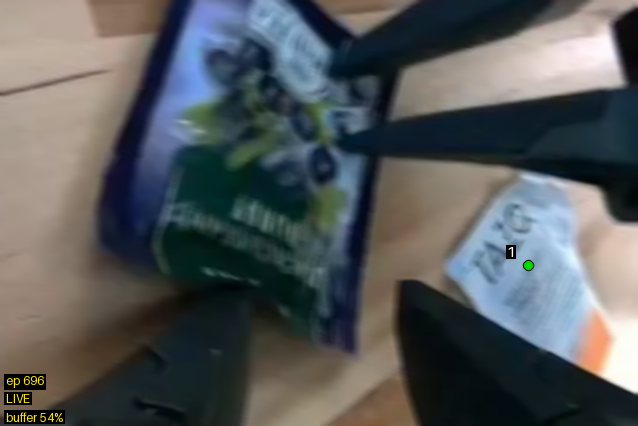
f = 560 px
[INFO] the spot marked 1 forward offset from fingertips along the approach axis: 0.054 m
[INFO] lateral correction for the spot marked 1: right
